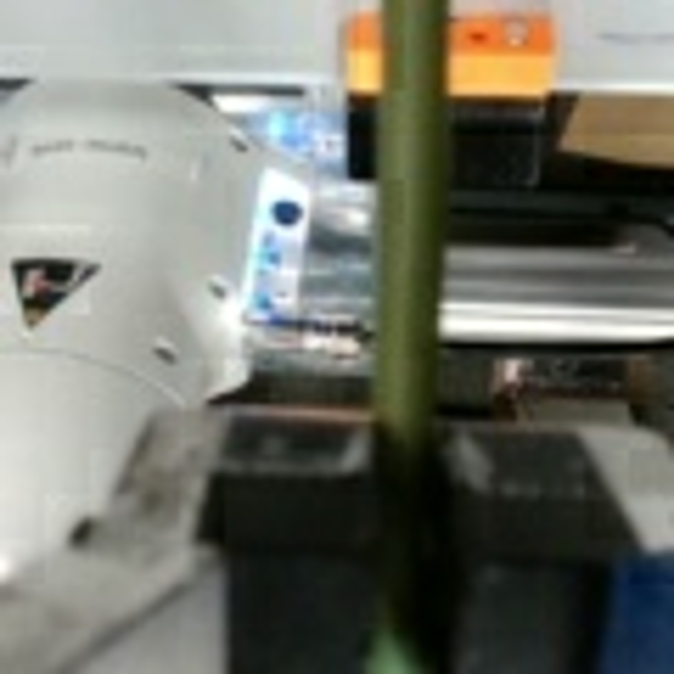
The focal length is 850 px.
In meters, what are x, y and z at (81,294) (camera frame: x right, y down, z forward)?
(-0.117, -0.028, 0.353)

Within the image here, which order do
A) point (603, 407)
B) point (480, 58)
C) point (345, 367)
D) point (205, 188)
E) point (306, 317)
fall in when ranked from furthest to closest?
point (603, 407) → point (345, 367) → point (306, 317) → point (205, 188) → point (480, 58)

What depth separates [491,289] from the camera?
581 millimetres

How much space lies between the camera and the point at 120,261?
366 mm

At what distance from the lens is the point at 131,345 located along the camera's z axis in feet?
1.165

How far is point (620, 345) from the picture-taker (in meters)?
0.509

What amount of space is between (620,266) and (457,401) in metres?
1.565

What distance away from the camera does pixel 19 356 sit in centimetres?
33.9

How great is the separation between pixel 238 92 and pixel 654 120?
880mm

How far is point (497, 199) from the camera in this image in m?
1.479

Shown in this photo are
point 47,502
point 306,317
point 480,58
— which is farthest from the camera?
point 306,317

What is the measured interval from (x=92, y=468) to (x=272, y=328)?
0.516ft

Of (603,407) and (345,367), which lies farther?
(603,407)

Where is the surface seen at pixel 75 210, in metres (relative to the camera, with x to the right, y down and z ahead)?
(-0.125, -0.066, 0.372)

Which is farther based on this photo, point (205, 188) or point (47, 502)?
point (205, 188)

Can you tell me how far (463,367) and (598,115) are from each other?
38.75 inches

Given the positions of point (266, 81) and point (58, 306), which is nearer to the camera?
point (266, 81)

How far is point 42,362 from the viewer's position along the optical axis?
1.111 feet

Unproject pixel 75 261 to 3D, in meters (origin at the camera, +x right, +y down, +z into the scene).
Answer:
(-0.121, -0.043, 0.360)

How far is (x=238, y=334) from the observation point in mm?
455

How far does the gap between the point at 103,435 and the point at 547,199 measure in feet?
4.071

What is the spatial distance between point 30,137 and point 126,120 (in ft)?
0.145

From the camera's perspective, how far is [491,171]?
0.260 meters
